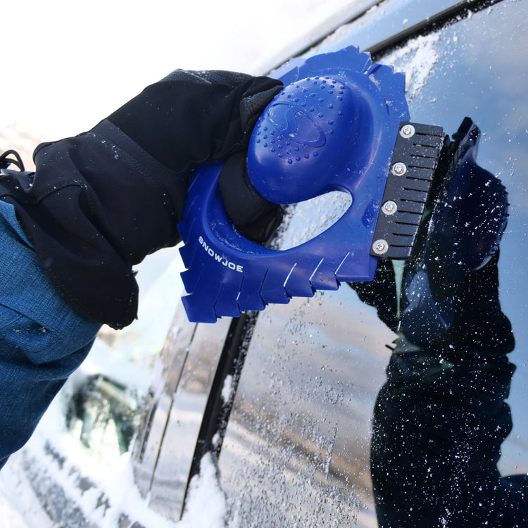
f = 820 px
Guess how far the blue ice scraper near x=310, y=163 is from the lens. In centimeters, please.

Roughly 50.4cm.

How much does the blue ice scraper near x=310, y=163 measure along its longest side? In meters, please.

Roughly 0.200m.

